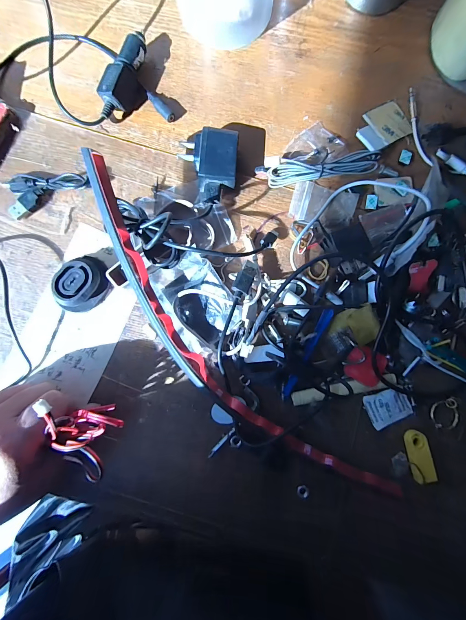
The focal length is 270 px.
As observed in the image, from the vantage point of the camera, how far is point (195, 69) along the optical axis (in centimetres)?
26.7

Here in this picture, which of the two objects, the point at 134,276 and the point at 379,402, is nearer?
the point at 134,276

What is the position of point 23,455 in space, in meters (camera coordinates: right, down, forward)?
(-0.139, 0.097, 0.187)

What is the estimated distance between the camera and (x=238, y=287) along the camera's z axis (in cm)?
22.7

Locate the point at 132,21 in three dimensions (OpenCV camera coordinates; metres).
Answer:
(-0.101, -0.291, 0.269)

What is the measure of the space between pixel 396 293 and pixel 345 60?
23.9cm

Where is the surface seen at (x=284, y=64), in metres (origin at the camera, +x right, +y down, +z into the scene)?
(0.052, -0.244, 0.264)

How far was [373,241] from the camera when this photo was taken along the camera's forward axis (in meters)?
0.242

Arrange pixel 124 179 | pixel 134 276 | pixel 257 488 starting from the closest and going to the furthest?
1. pixel 134 276
2. pixel 257 488
3. pixel 124 179

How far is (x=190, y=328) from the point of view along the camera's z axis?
24.4 cm

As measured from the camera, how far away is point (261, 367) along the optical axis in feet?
0.798

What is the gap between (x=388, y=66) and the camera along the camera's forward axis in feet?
0.871

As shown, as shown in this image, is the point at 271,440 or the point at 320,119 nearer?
the point at 271,440

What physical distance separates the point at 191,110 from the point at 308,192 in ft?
0.463

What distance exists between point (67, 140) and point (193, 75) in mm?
140

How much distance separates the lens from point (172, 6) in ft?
0.882

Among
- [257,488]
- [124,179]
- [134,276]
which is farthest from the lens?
[124,179]

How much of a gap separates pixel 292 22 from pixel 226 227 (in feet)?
0.734

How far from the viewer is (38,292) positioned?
25.2 centimetres

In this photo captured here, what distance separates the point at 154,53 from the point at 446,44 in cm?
27.8

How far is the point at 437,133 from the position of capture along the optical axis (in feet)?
0.818

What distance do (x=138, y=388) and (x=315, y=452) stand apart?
159 mm

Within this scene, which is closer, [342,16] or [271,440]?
[271,440]
